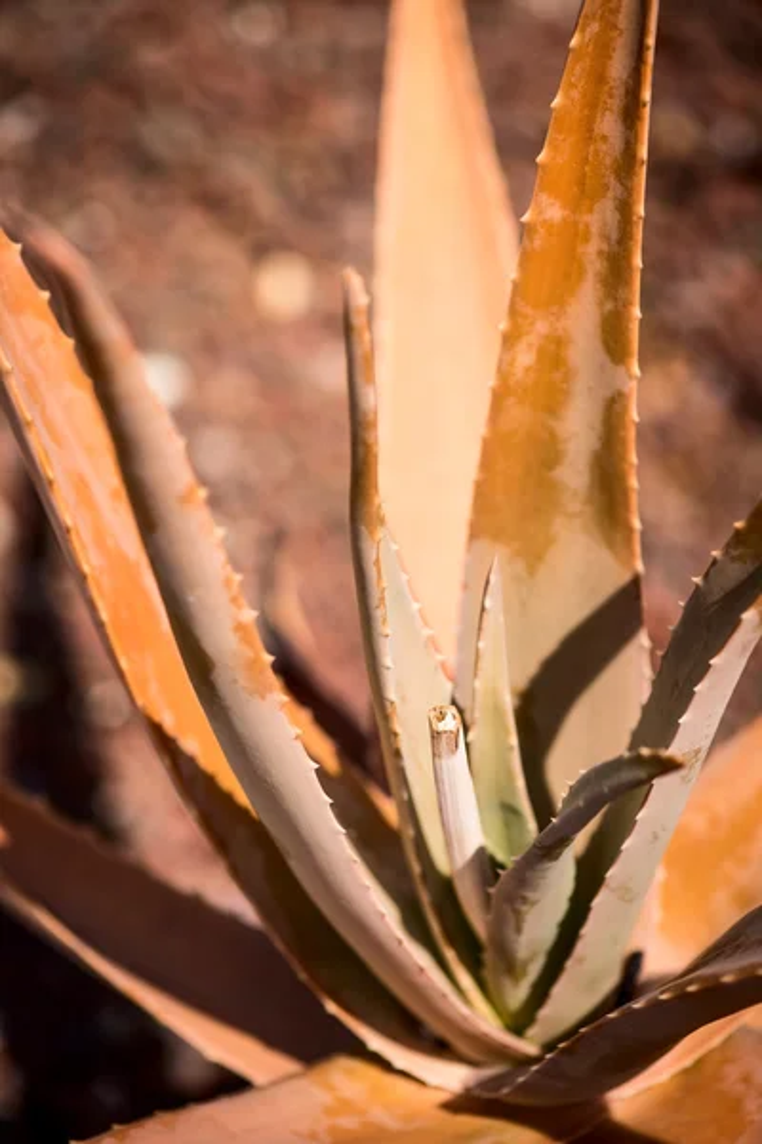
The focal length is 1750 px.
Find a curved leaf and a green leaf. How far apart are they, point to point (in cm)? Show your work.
Curved leaf: at (553, 878), depth ≈ 71.1 cm
Green leaf: at (402, 666), depth ≈ 74.1 cm
Offset in the image plane ≈ 10.4 cm
Depth offset = 74.1 − 71.1 = 3.0 cm
Total distance = √(offset in the image plane² + depth offset²) = √(10.4² + 3.0²) = 10.8 cm
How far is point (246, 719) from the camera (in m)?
0.679
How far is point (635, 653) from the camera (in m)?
0.773
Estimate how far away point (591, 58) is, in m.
0.681
